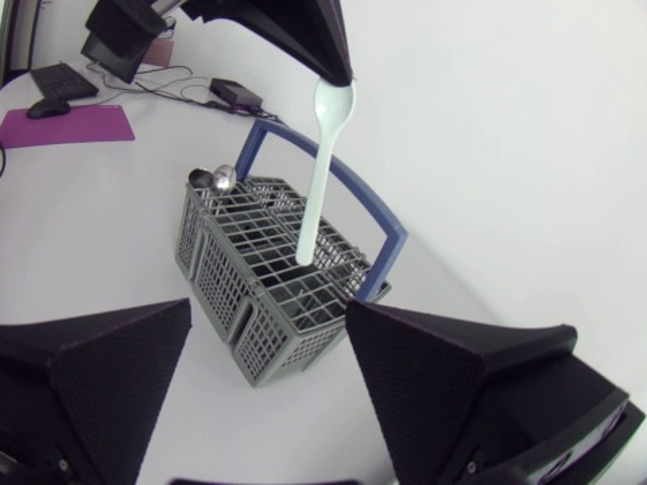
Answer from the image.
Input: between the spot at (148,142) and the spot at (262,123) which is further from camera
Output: the spot at (148,142)
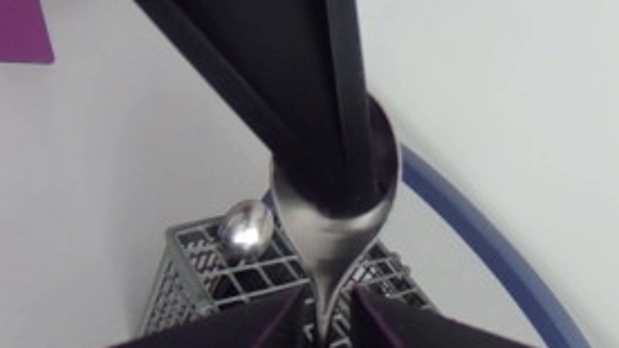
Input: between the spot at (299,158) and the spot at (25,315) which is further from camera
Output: the spot at (25,315)
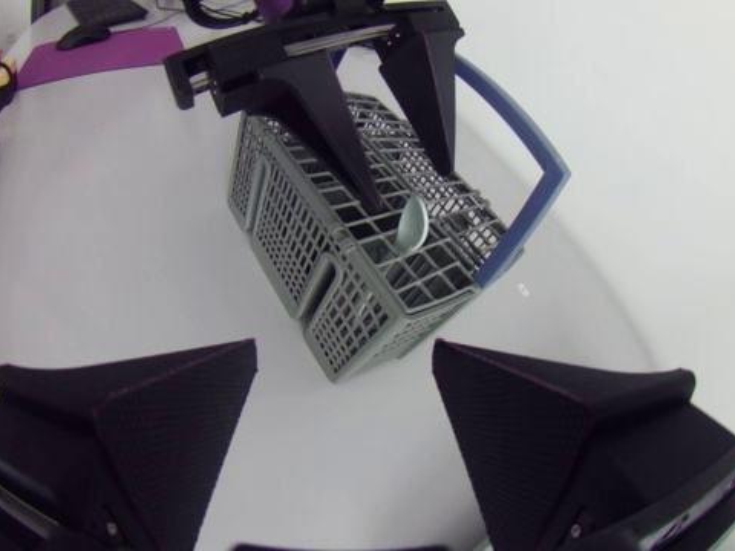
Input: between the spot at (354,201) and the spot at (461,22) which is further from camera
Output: the spot at (461,22)
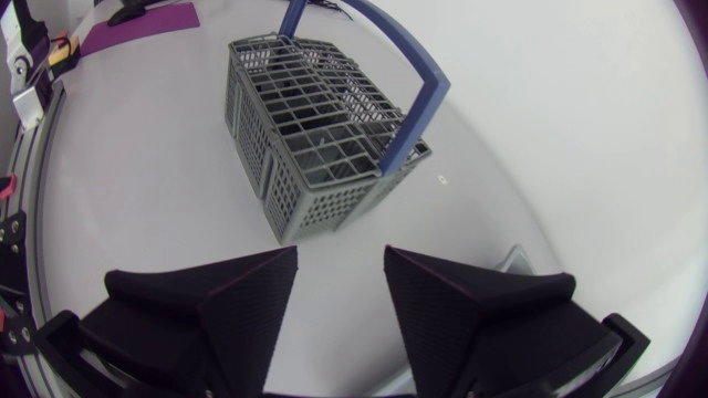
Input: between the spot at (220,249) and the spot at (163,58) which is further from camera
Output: the spot at (163,58)
